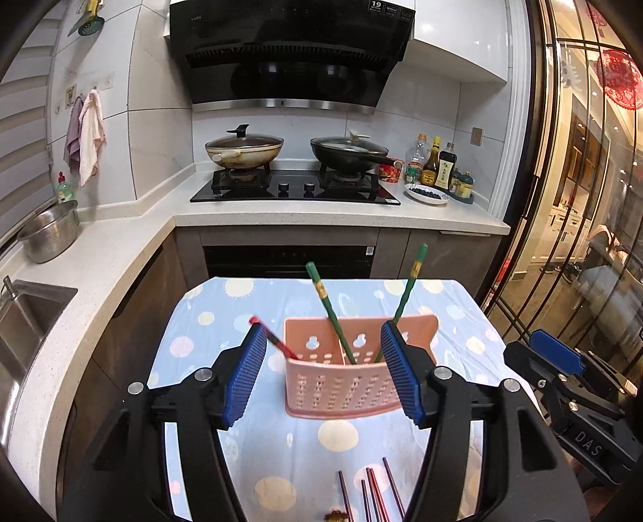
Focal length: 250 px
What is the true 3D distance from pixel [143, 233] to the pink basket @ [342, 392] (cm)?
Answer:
Just about 64.3 centimeters.
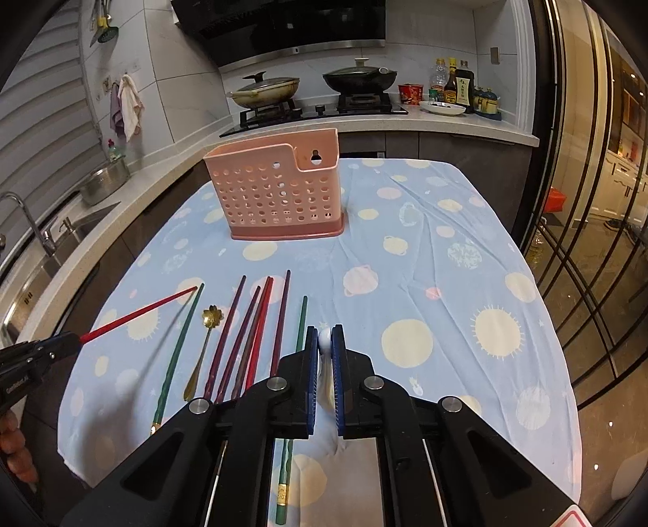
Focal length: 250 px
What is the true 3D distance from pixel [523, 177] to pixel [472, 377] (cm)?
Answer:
Just about 100.3 centimeters.
